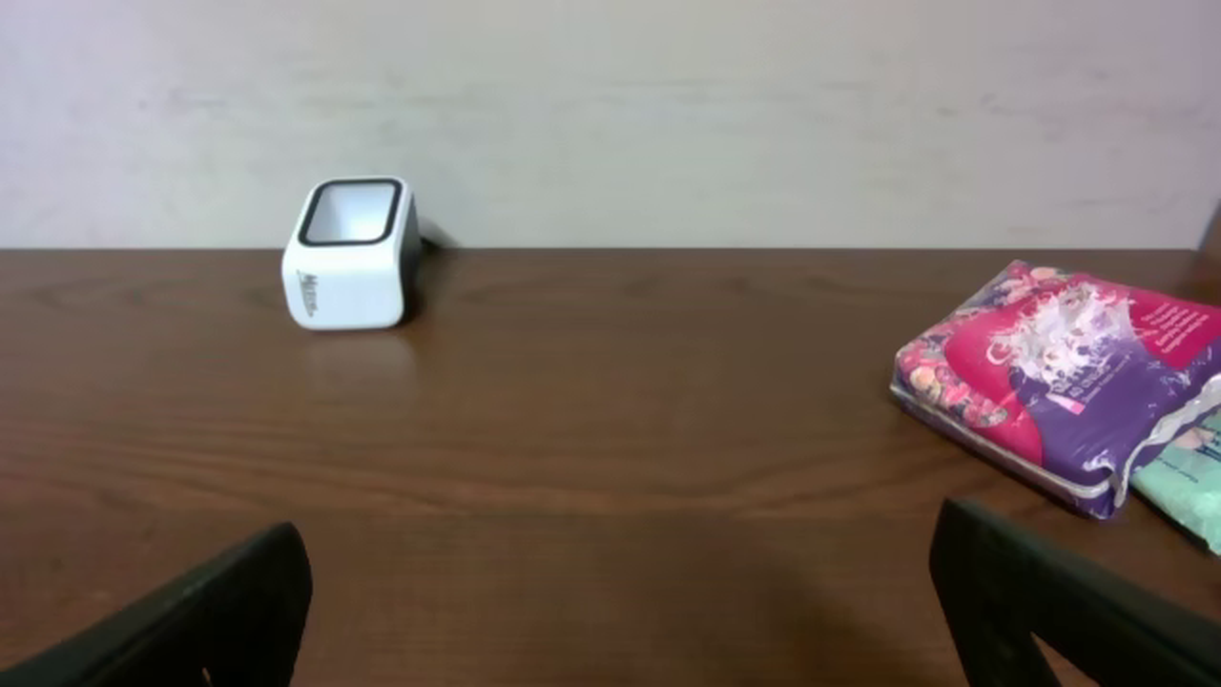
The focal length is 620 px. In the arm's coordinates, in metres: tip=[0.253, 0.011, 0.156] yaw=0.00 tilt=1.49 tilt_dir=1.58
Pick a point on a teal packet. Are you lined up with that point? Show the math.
Teal packet: at (1176, 479)
Where the gripper would land if lowered straight down: below the image
Error right in the image ≈ 0.280 m
Error up in the image ≈ 0.170 m
Image right, in the arm's axes = (cos(yaw), sin(yaw)) = (cos(0.00), sin(0.00)) = (1.000, 0.000)
Image up, in the arm's axes = (-sin(yaw), cos(yaw)) = (0.000, 1.000)
Move = error right * image right + error up * image up = 0.280 * (1.000, 0.000) + 0.170 * (0.000, 1.000) = (0.280, 0.170) m
Goal = tip + move = (0.253, 0.011) + (0.280, 0.170) = (0.533, 0.181) m
Length of the move = sqrt(0.280^2 + 0.170^2) = 0.328 m
Lined up (within 0.02 m)? 0.328 >= 0.02, so no
